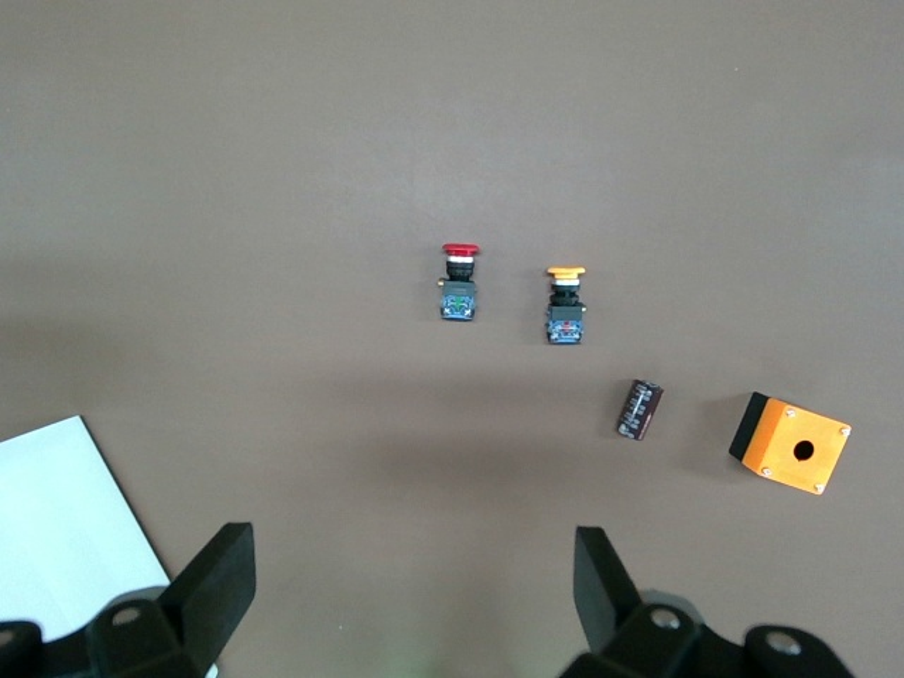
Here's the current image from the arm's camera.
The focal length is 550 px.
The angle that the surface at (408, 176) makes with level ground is 0 deg.
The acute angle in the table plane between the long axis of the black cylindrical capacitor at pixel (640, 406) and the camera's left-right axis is 68 deg.
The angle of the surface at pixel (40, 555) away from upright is 1 deg.
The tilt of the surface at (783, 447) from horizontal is 2 deg.
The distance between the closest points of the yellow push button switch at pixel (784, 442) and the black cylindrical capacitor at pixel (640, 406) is 100 mm.
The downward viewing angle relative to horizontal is 81 deg.
